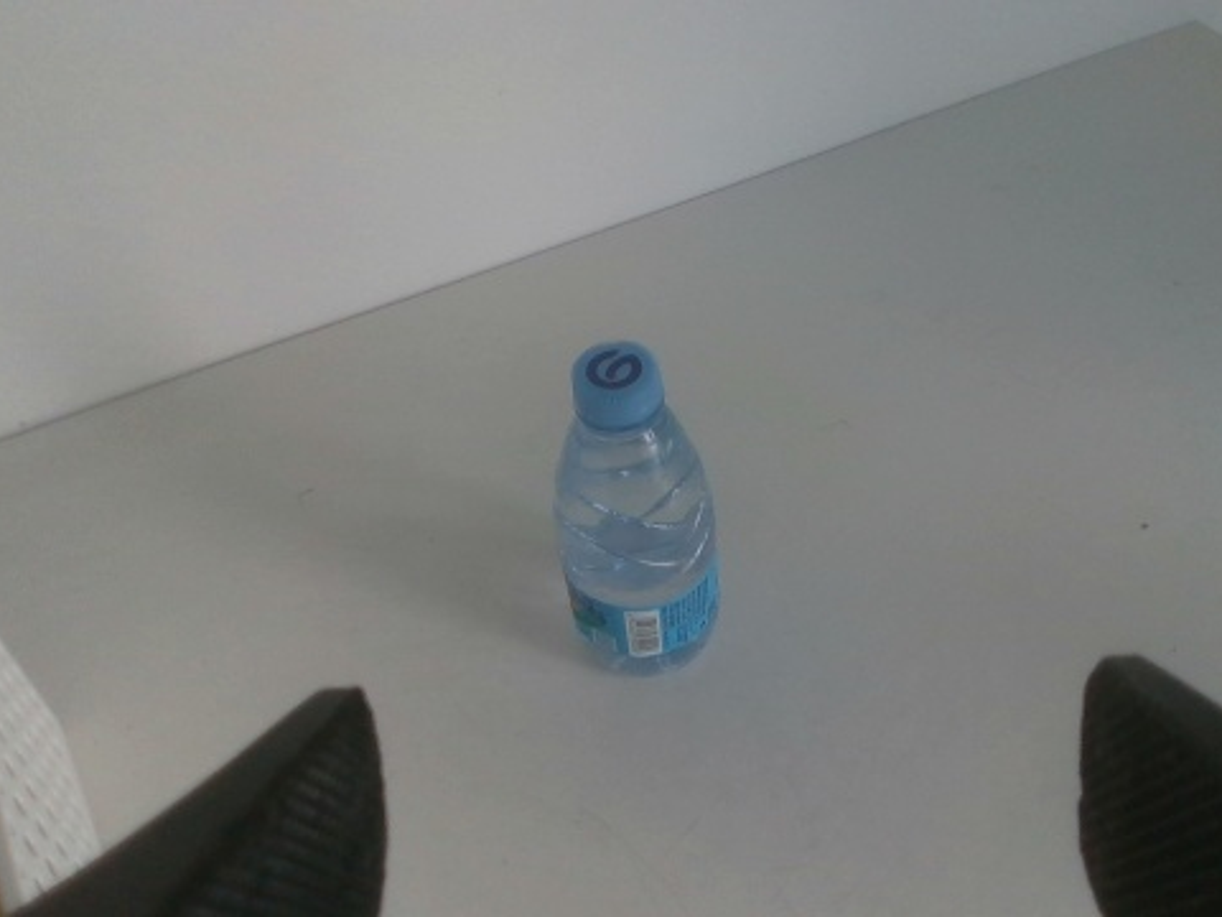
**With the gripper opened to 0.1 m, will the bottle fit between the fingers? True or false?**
true

